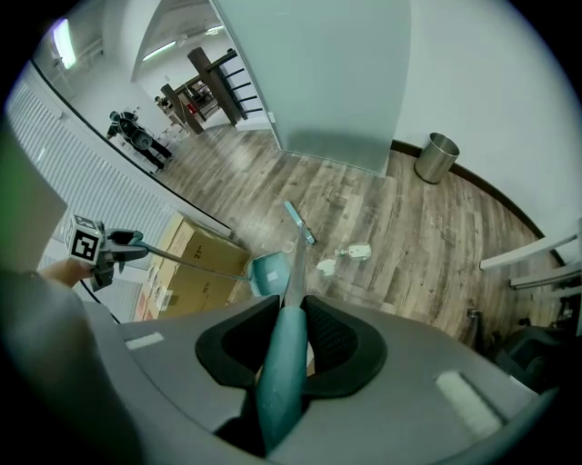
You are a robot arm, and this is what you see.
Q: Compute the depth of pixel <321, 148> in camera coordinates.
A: 0.94 m
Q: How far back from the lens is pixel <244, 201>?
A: 1.07 m
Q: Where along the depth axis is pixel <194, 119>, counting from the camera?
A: 1.96 m
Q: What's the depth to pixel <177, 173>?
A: 1.75 m
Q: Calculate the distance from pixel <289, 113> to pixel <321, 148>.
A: 0.35 m
